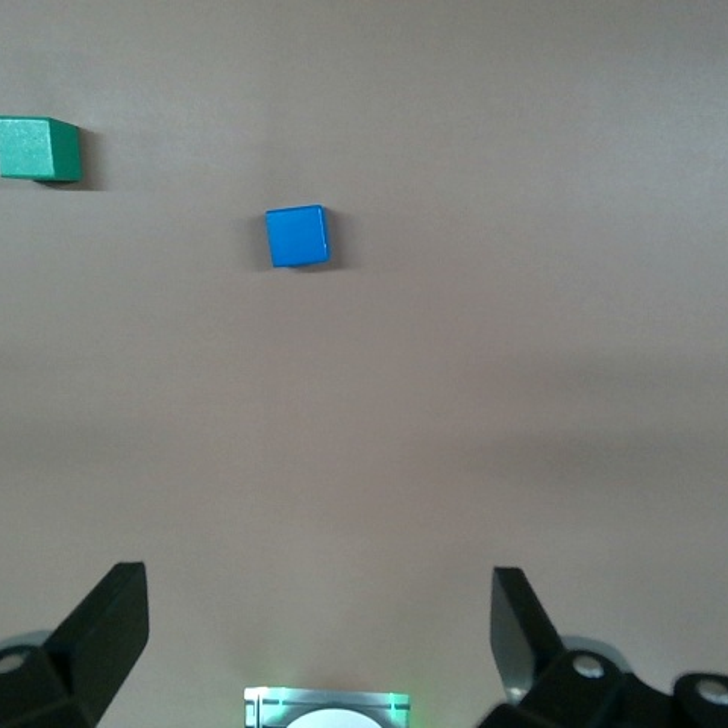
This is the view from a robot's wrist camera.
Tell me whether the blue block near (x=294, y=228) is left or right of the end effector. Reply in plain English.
To center on the blue block near (x=294, y=228), the arm must translate left.
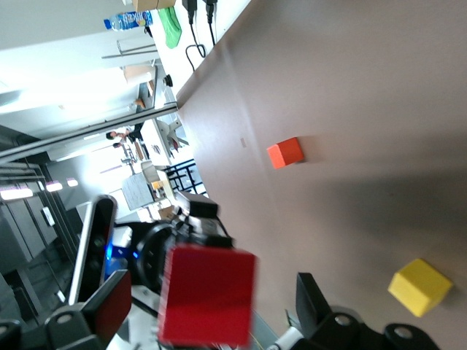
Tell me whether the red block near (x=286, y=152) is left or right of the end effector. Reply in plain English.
To center on the red block near (x=286, y=152), the arm must translate right.
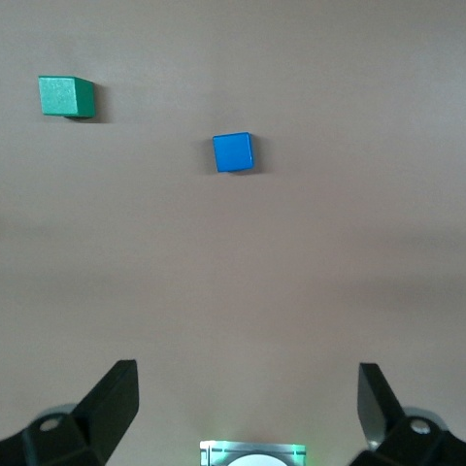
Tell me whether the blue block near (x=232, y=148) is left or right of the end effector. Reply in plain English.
To center on the blue block near (x=232, y=148), the arm must translate left.
